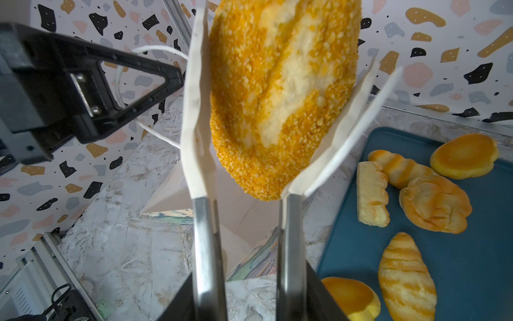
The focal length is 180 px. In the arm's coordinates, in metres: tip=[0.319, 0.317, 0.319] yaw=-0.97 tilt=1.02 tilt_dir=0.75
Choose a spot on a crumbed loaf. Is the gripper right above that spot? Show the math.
Crumbed loaf: pixel (277, 97)
Spot straight below the gripper: (250, 262)
Offset right in the image ~ 0.024 m
Offset up in the image ~ 0.068 m
Image right, in the arm's axes = (cos(yaw), sin(yaw)) = (cos(-0.97), sin(-0.97)) = (0.565, -0.825)
Image up, in the arm's axes = (-sin(yaw), cos(yaw)) = (0.825, 0.565)
Move = offset right * image right + offset up * image up = 0.024 * (0.565, -0.825) + 0.068 * (0.825, 0.565) = (0.070, 0.019) m
Target = tip + move = (0.319, 0.317) + (0.070, 0.019) = (0.389, 0.336) m
Length of the move = sqrt(0.070**2 + 0.019**2) = 0.073 m
Lined up (within 0.02 m)? 0.073 >= 0.02, so no
